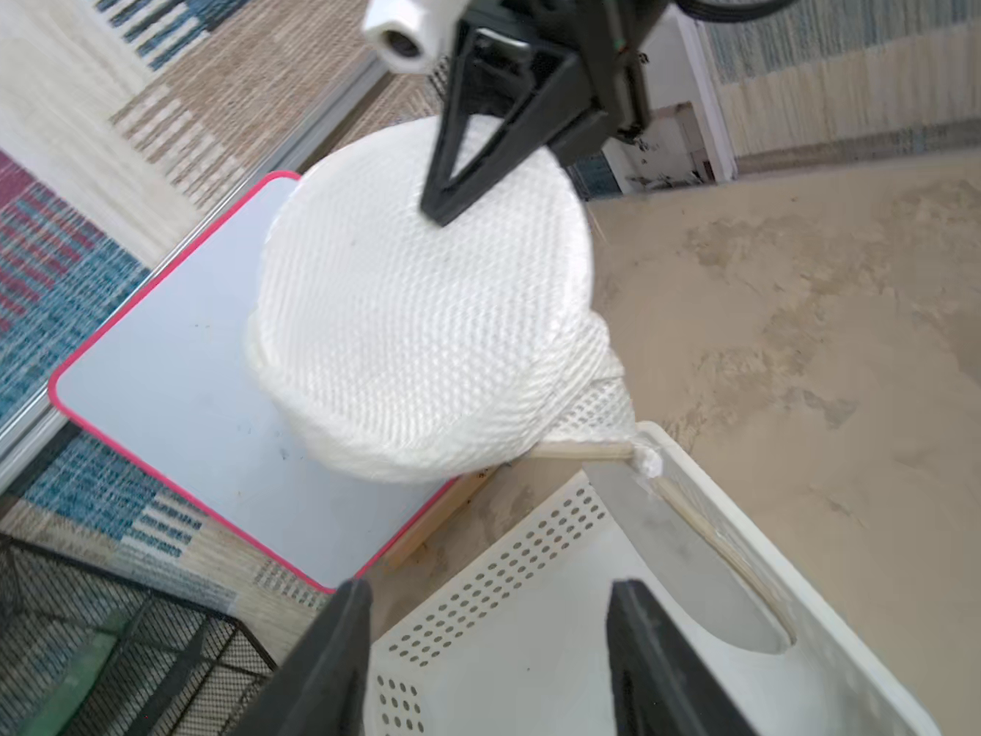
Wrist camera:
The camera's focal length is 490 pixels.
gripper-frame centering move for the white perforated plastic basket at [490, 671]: Left: 0.3 centimetres; down: 38.3 centimetres.
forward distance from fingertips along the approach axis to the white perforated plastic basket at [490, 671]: 20.7 centimetres.
